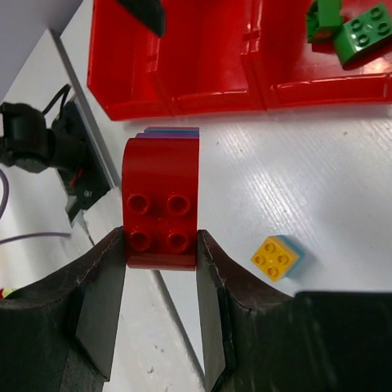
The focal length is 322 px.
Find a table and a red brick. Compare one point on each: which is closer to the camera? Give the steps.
Table: pixel (362, 180), depth ≈ 29.8 cm
Red brick: pixel (160, 204), depth ≈ 13.3 cm
Compare the depths: 13.3 < 29.8
Answer: red brick
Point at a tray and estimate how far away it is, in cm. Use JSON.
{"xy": [207, 49], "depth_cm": 40.7}
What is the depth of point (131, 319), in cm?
46.4
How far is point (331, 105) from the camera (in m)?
0.318
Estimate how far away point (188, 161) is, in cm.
13.3
